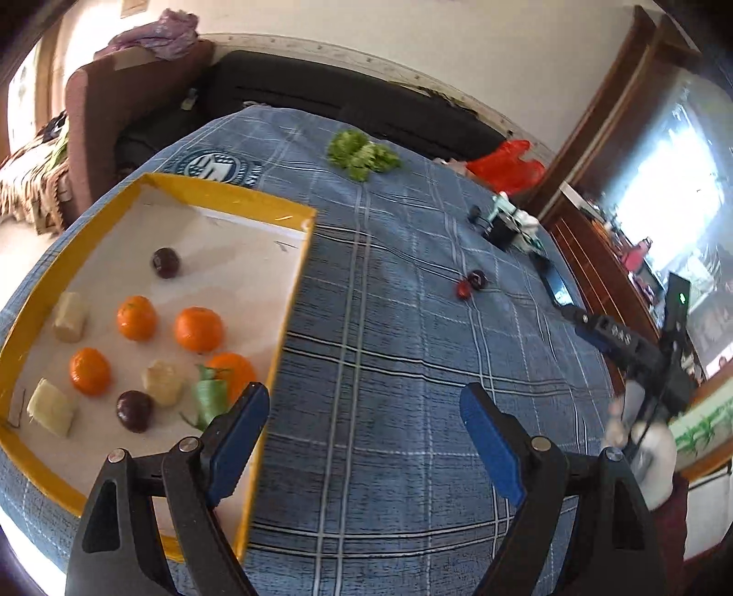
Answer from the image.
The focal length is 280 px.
- I want to know how far the surface at x=398, y=150 is from the camera. Measure in metres. Round it. Leave out the unit.
= 0.61
- does the surface at x=208, y=214 exceed 0.61 m in distance from the camera
True or false?
= False
- Where in the image do you see a blue plaid cloth, and how far from the camera (in metres)?
= x=390, y=348, 0.26 m
- Give a pixel on a green leaf scrap, and its distance along the optical axis in metres.
= x=210, y=398, 0.15 m
